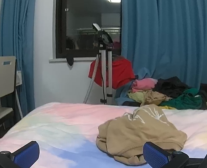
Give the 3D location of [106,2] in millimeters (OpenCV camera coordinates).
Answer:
(53, -960, 1731)

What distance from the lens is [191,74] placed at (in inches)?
62.30

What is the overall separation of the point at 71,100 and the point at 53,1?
120.0 cm

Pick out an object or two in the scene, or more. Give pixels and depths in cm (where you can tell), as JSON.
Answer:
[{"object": "pastel bed", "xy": [57, 124], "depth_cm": 55.0}, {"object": "crumpled tan garment", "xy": [140, 133]}, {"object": "garment steamer stand", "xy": [104, 66]}]

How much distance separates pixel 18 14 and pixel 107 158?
6.155ft

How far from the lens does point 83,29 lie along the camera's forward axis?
1.782 m

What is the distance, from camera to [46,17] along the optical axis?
5.555 feet

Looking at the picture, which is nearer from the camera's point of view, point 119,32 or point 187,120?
point 187,120

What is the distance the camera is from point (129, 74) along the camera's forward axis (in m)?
1.391

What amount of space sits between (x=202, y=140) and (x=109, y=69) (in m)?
0.982

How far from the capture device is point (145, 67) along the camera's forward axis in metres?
1.599

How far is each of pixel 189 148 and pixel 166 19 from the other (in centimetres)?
149.1

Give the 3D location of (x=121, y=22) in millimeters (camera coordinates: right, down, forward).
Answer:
(208, -697, 1726)

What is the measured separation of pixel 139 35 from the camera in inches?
61.17

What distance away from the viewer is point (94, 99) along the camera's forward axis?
1.771 meters

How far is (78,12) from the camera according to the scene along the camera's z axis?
5.766 feet

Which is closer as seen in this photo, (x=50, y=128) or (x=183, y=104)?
(x=50, y=128)
